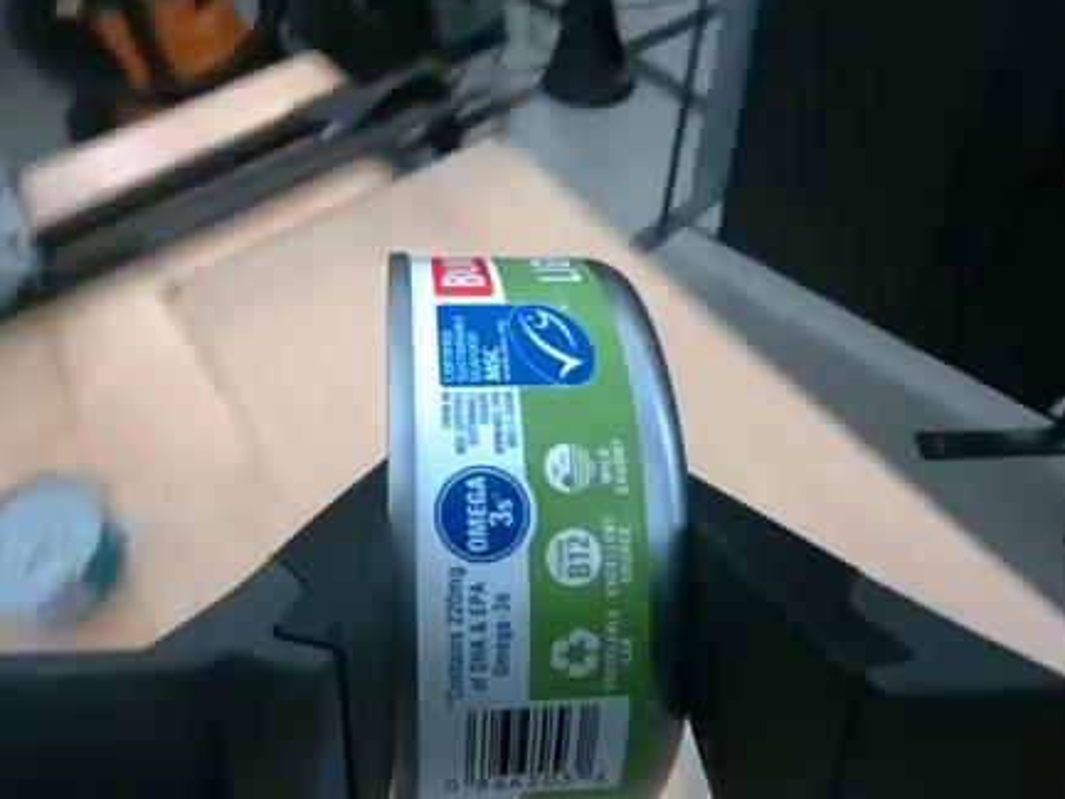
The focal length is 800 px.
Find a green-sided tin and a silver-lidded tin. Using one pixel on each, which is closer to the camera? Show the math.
Green-sided tin: at (538, 519), depth ≈ 8.4 cm
Silver-lidded tin: at (40, 556), depth ≈ 44.7 cm
Compare the depths: 8.4 < 44.7
Closer: green-sided tin
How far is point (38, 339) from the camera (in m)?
0.600
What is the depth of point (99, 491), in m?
0.507
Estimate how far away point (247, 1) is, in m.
2.143
